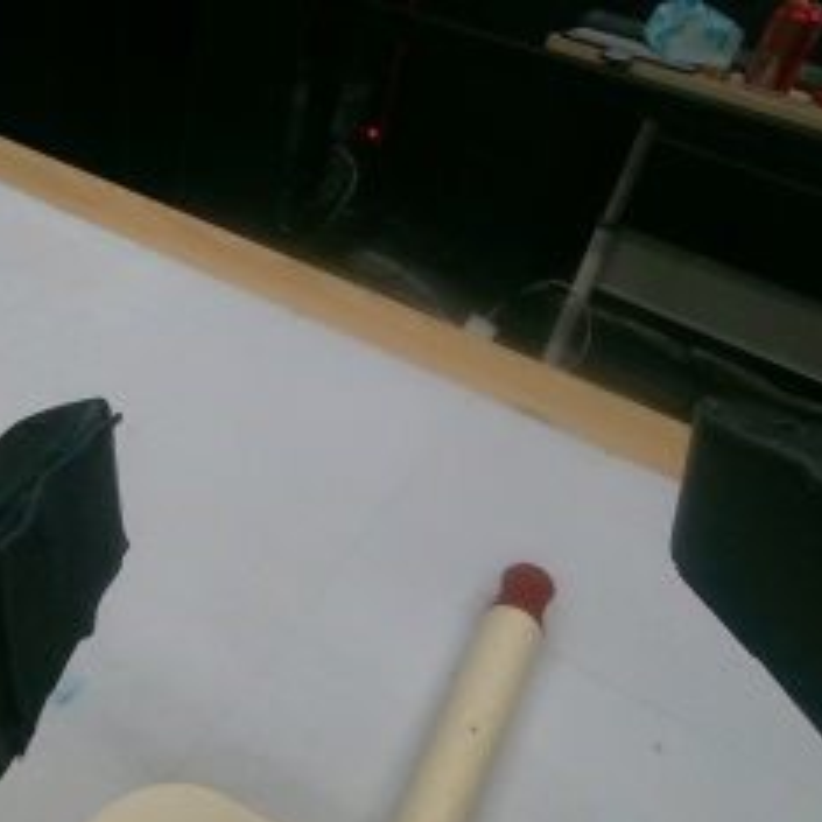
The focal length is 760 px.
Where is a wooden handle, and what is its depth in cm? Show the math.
Position in the image: (438, 799)
Edges: (448, 695), (506, 719)
Apparent size = √((506 − 448)² + (719 − 695)²) = 63 px
Real size ≈ 2.0 cm
Depth = focal length × real size / apparent size = 760 × 2.0 / 63 = 24.1 cm
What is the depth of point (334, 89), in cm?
175.6
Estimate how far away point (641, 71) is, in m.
1.010
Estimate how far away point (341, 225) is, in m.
1.935
